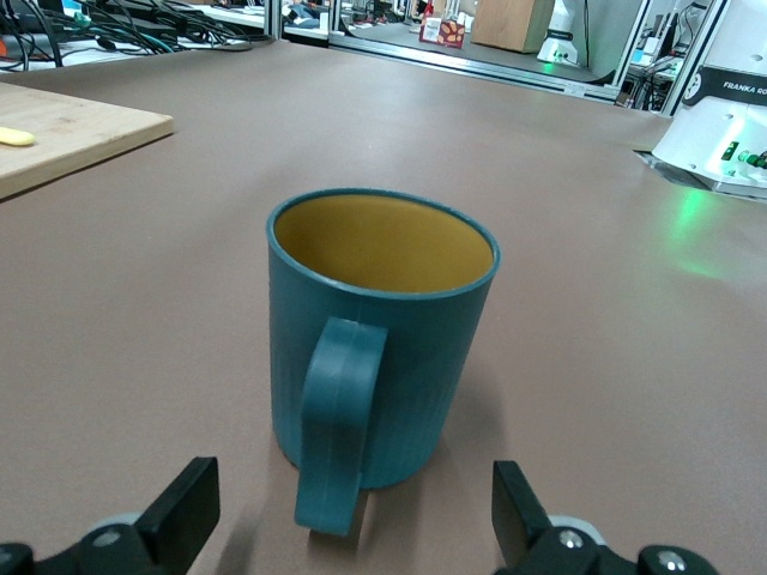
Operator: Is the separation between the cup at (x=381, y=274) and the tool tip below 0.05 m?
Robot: no
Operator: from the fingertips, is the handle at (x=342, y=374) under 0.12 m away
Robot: yes
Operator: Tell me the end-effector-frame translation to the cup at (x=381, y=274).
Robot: 0.008 m to the right / 0.066 m up / 0.046 m forward
